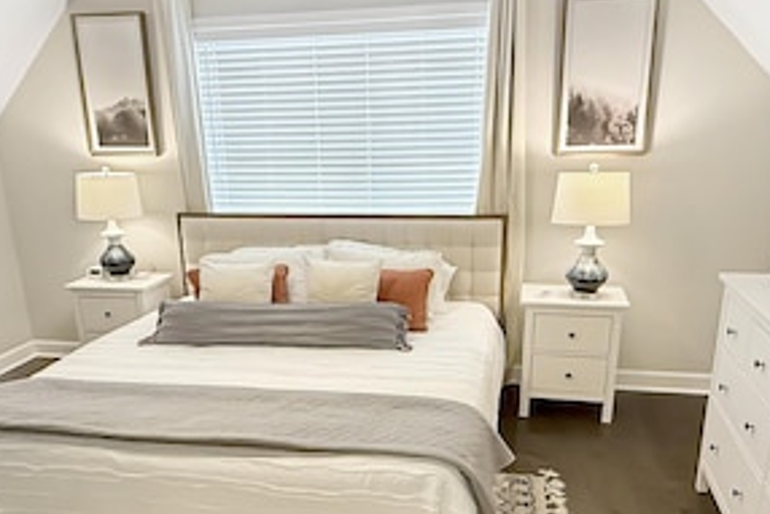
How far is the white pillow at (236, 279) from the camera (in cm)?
362.7
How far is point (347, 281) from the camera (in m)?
3.54
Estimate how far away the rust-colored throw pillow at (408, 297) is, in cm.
350.0
